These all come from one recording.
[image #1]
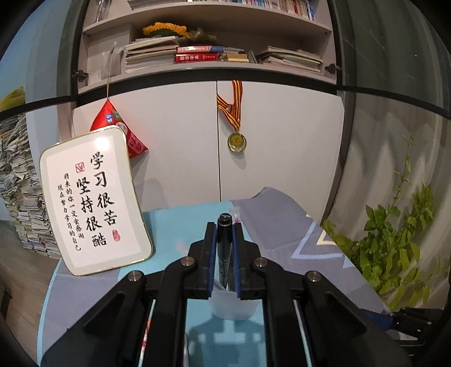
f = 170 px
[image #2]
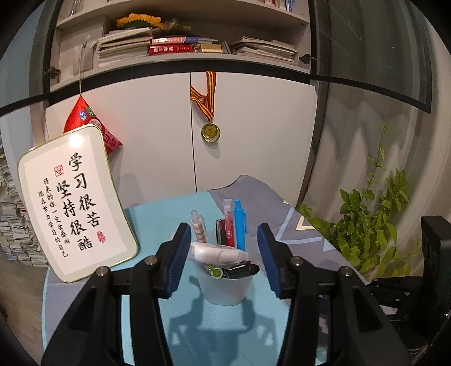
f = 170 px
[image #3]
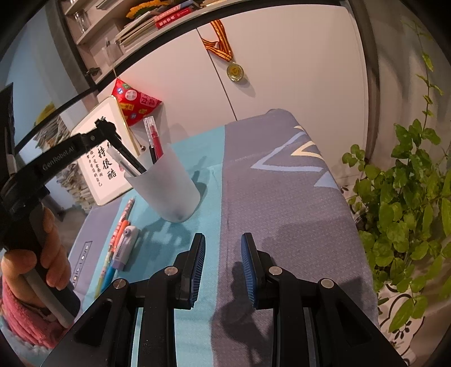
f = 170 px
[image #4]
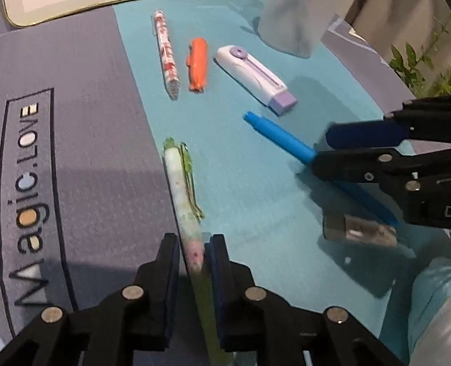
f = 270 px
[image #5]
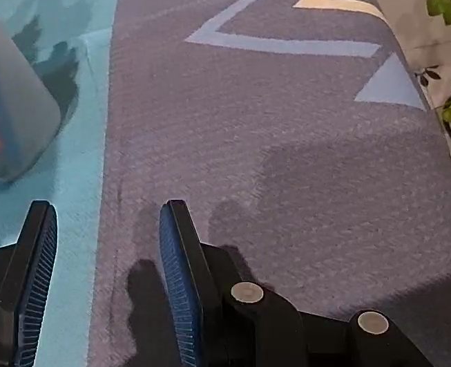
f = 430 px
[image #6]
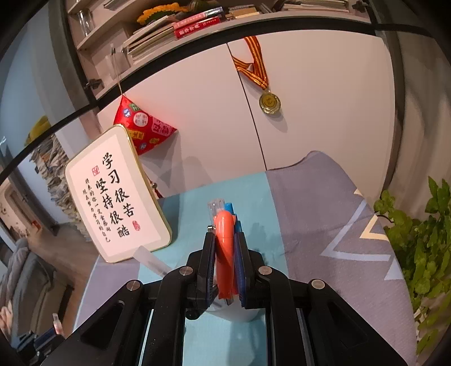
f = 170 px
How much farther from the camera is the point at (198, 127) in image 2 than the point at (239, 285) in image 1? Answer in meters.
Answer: 0.46 m
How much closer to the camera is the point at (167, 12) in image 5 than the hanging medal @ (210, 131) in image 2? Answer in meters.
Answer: 0.28 m
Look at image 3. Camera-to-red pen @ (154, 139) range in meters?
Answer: Roughly 0.21 m
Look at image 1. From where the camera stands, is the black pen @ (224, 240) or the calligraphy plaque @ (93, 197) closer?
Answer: The black pen
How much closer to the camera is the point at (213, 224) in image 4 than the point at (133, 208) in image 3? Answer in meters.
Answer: 0.18 m
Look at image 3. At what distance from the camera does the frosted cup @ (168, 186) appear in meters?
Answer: Roughly 0.21 m
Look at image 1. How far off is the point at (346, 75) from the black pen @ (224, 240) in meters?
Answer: Roughly 0.79 m
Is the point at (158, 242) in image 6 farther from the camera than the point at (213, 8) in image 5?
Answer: Yes
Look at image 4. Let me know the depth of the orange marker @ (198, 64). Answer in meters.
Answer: Roughly 0.19 m
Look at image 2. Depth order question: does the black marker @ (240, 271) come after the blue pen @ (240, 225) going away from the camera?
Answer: No
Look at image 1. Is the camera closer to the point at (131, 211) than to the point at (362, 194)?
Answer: Yes
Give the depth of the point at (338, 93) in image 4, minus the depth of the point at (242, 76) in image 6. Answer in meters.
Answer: -0.14 m
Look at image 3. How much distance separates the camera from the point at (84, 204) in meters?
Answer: Roughly 1.26 m
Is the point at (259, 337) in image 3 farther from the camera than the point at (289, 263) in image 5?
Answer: No
